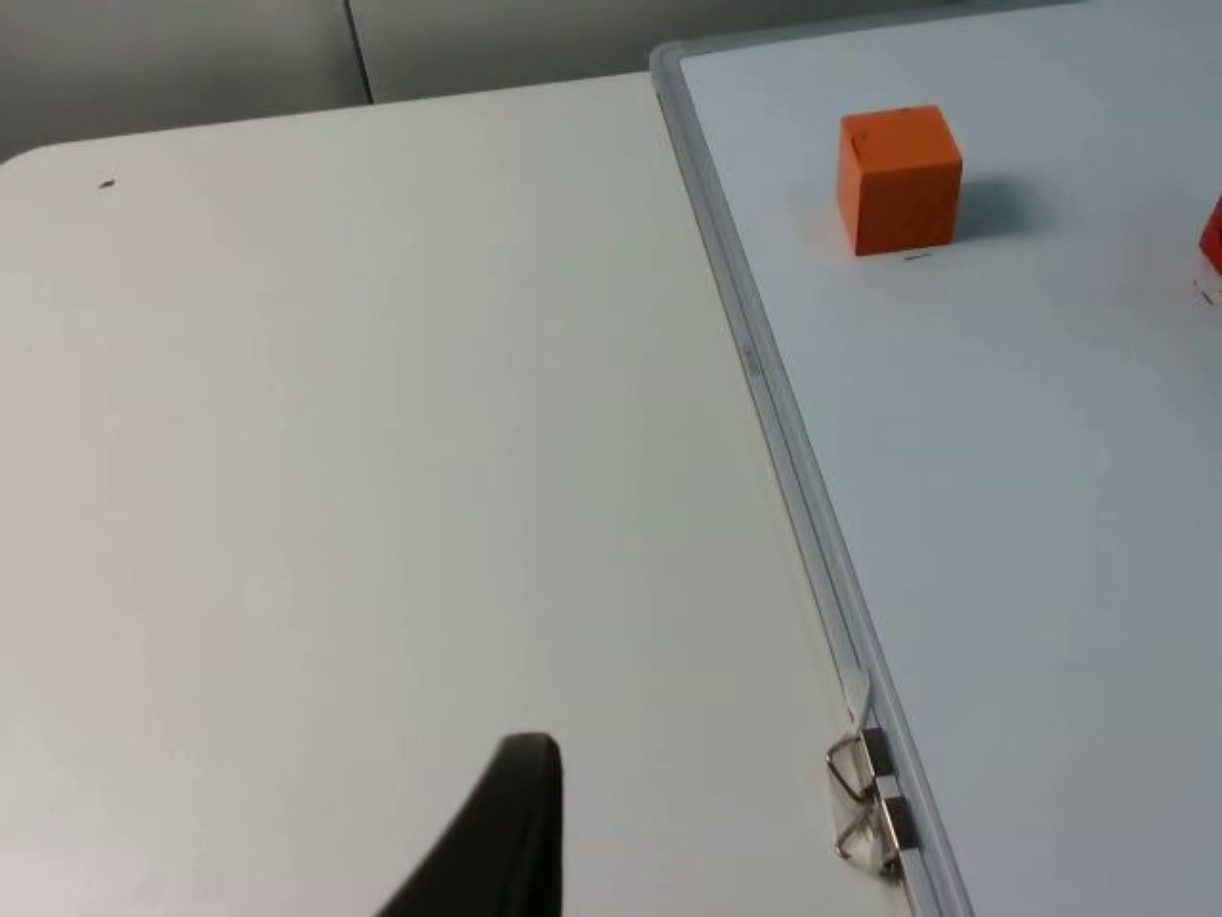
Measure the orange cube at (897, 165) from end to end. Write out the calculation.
Real span: about 6.7 cm
Edges: (891, 111), (908, 246)
Apparent span = sqrt((908 - 891)^2 + (246 - 111)^2) = 136 px
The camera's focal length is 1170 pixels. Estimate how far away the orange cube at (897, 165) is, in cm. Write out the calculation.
Depth = focal length * real span / apparent span = 1170 * 6.7 / 136 = 57.6 cm
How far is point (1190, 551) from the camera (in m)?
0.471
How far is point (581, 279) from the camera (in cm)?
62.2
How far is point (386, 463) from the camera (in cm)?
54.2
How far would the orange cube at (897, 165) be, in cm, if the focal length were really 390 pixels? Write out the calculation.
Depth = focal length * real span / apparent span = 390 * 6.7 / 136 = 19.2 cm
